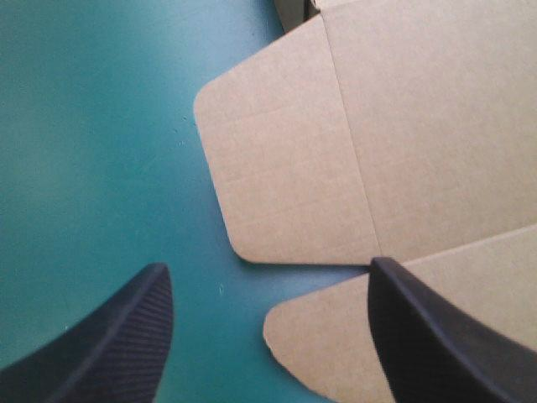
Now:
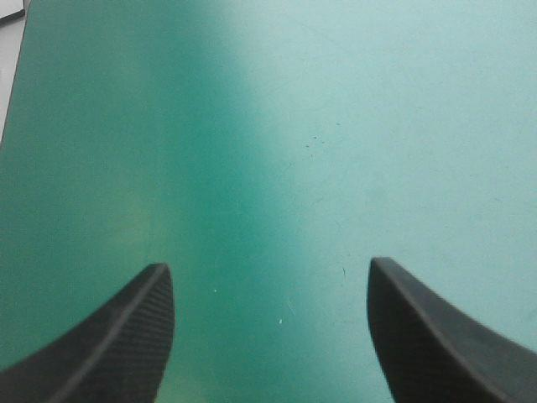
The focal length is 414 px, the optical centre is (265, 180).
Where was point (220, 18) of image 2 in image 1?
out of view
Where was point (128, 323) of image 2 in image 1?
on the gripper
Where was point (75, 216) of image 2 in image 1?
out of view
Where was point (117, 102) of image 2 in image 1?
out of view
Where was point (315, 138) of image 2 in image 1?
[182, 122]
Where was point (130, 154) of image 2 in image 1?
out of view
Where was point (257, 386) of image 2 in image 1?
out of view
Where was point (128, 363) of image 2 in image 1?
on the gripper
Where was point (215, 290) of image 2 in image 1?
hidden
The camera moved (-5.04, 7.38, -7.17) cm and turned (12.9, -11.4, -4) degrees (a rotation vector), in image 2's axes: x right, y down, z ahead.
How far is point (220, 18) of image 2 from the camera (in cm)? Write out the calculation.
Match in image 1: out of view, so can't triangulate
Depth ≈ 57.5 cm
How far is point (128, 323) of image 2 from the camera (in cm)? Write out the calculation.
Match in image 1: it moves with the camera, so can't triangulate
Depth ≈ 8.7 cm
